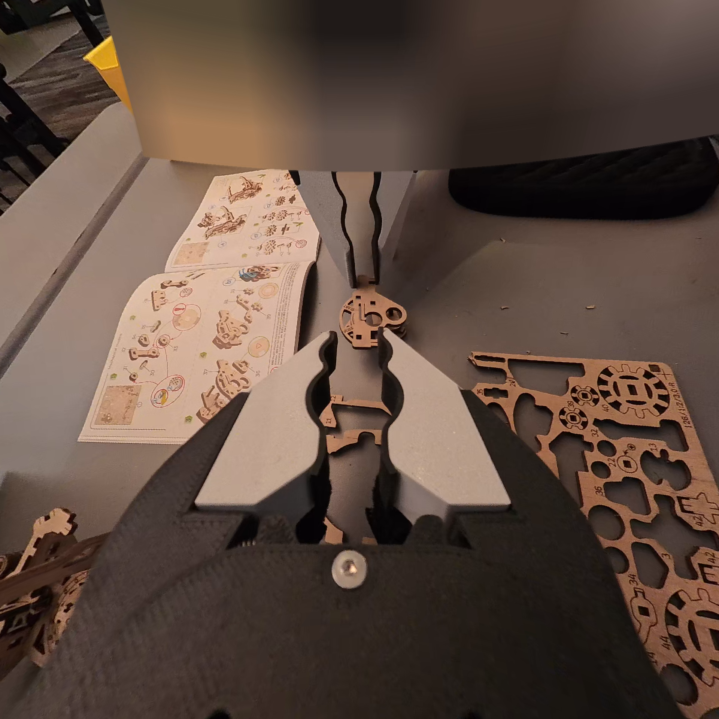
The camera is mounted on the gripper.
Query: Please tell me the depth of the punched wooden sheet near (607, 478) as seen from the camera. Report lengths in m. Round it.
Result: 0.14 m
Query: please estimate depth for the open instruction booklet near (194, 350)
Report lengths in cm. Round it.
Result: 21 cm
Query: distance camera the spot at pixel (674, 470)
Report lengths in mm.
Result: 139 mm
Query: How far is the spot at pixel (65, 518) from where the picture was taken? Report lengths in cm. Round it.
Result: 14 cm
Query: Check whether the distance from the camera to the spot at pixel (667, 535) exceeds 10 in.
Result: No
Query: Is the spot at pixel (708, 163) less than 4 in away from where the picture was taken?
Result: No
